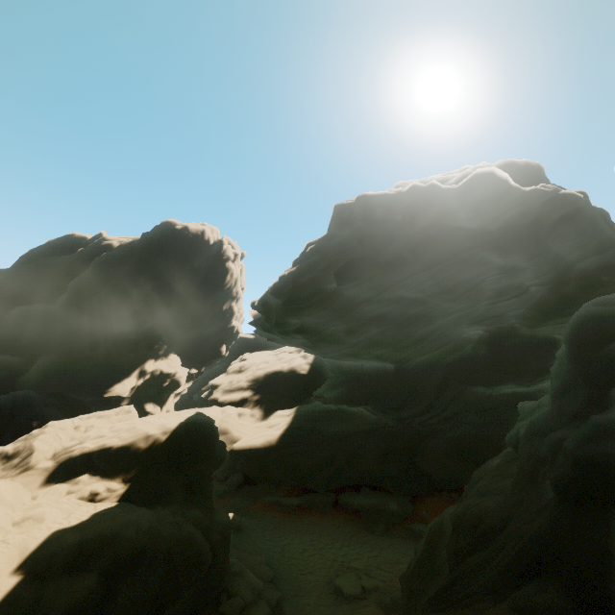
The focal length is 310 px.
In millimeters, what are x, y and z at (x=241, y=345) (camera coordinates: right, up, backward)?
(-13546, -7811, -63281)

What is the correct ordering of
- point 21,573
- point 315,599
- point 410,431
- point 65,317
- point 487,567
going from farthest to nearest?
point 65,317
point 410,431
point 315,599
point 21,573
point 487,567

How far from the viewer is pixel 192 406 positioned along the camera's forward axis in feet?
227

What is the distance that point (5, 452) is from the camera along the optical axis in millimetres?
12812

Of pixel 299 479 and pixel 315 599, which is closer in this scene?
pixel 315 599

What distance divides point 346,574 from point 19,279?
2097 inches

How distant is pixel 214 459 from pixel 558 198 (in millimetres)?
20880

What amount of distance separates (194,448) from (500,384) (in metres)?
20.9

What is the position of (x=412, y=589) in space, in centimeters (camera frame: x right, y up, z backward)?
(323, -866, -945)

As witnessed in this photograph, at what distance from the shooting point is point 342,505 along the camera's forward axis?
72.5 feet

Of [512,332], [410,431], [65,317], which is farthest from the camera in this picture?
[65,317]

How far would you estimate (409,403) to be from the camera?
22359mm

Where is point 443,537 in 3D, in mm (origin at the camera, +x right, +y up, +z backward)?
(4166, -7052, -9422)

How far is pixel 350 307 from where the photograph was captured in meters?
15.5

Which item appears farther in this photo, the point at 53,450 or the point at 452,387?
the point at 452,387

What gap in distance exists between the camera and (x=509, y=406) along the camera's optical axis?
73.0 ft

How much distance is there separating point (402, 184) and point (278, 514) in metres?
26.1

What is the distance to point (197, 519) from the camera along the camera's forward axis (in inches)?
454

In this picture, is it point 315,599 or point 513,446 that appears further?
point 315,599

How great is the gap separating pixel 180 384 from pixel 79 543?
30.8 metres

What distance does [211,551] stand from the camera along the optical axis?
424 inches

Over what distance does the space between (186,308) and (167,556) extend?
124 ft

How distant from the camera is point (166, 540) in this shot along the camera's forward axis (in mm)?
9742
